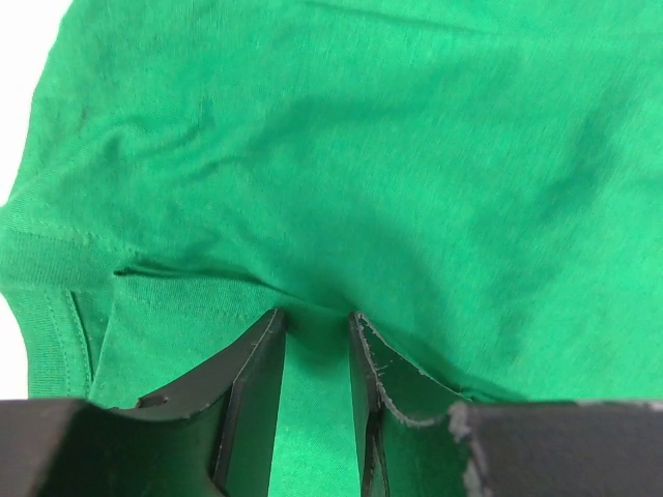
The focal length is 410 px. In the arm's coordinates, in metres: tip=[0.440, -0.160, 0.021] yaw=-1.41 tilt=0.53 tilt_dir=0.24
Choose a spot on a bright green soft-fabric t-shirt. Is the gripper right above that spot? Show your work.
Bright green soft-fabric t-shirt: at (438, 168)
Where the gripper would land: (315, 318)
Offset right in the image ≈ 0.040 m
Offset up in the image ≈ 0.054 m
Image right, in the arm's axes = (cos(yaw), sin(yaw)) = (cos(-1.41), sin(-1.41)) = (0.160, -0.987)
Image up, in the arm's axes = (-sin(yaw), cos(yaw)) = (0.987, 0.160)
Move = offset right × image right + offset up × image up = 0.040 × (0.160, -0.987) + 0.054 × (0.987, 0.160) = (0.060, -0.031) m
Goal = tip + move = (0.440, -0.160) + (0.060, -0.031) = (0.500, -0.191) m
Length of the move = √(0.060² + (-0.031)²) = 0.068 m
Lined up (within 0.02 m)? 0.068 ≥ 0.02, so no
